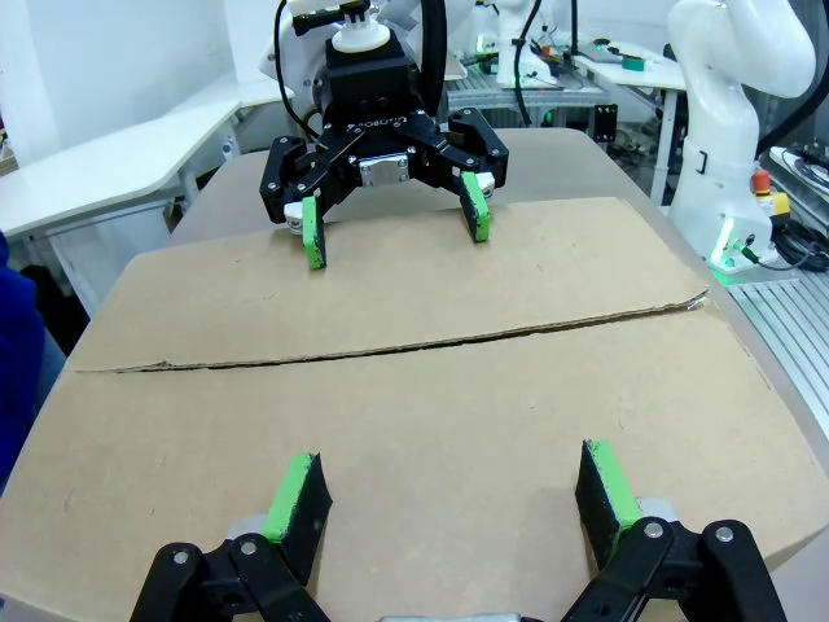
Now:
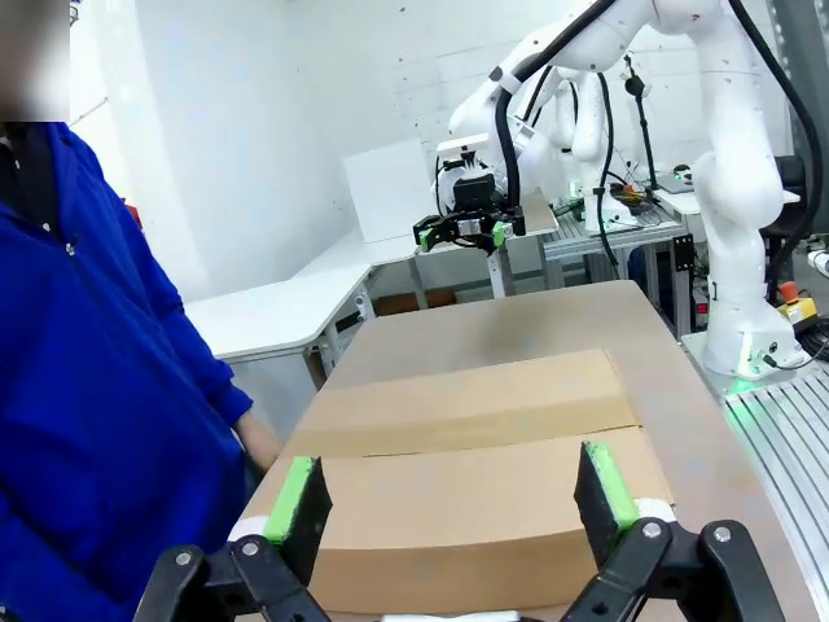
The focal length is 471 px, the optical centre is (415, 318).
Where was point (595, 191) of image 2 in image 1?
[514, 41]
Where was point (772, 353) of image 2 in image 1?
[749, 246]
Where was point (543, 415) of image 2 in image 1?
[562, 311]
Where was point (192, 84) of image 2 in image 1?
out of view
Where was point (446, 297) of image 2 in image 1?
hidden
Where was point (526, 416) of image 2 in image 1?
[529, 312]
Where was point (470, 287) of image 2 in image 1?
hidden
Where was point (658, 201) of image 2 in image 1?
[577, 67]
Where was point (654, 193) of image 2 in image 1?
[574, 59]
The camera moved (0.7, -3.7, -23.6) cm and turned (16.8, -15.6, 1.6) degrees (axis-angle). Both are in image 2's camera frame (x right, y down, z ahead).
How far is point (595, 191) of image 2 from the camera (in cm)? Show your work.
In image 1: (514, 41)
Lens distortion: too large to triangulate
Depth by eye ≈ 170.8 cm
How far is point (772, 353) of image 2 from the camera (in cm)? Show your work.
In image 1: (749, 246)
Lens distortion: too large to triangulate
Depth by eye ≈ 67.5 cm
